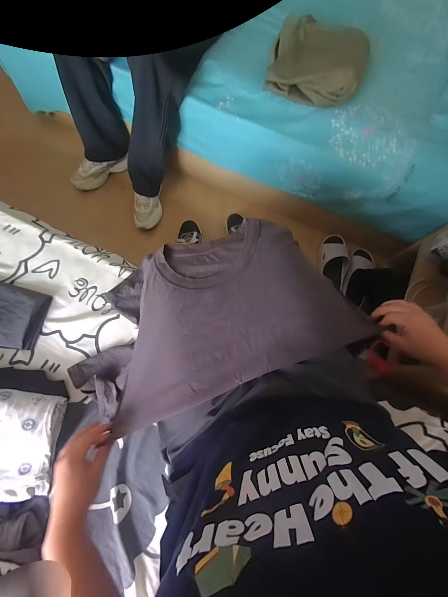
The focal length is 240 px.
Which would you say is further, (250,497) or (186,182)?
(186,182)

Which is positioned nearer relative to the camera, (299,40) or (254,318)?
(254,318)

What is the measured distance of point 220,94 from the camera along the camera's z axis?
0.771m

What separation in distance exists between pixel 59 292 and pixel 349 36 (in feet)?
3.572

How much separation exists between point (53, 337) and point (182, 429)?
1.343ft

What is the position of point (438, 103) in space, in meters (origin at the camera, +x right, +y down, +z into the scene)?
(0.669, -0.607, 0.747)

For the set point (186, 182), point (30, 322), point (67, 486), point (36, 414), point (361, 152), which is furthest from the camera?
point (186, 182)

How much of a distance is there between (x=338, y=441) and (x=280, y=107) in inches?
34.14

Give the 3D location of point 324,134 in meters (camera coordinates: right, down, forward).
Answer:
(0.309, -0.503, 0.735)

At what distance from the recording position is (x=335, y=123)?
730 mm

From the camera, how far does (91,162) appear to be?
1.011 meters

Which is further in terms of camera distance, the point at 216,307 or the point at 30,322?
the point at 30,322

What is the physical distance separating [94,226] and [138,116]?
0.593 metres

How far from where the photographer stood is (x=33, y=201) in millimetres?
1070

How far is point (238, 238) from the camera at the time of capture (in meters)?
0.472

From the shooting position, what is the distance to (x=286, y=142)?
0.765 meters

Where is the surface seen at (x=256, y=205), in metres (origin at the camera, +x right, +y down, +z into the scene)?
(0.160, -0.454, 1.164)

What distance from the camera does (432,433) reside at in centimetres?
54.6

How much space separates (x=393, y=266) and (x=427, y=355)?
695 mm

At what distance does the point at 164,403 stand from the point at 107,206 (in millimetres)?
1065

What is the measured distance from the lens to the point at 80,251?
633mm

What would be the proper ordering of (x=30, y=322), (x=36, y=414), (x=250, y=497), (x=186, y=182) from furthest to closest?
(x=186, y=182)
(x=30, y=322)
(x=36, y=414)
(x=250, y=497)

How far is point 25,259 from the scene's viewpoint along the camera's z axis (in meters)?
0.626
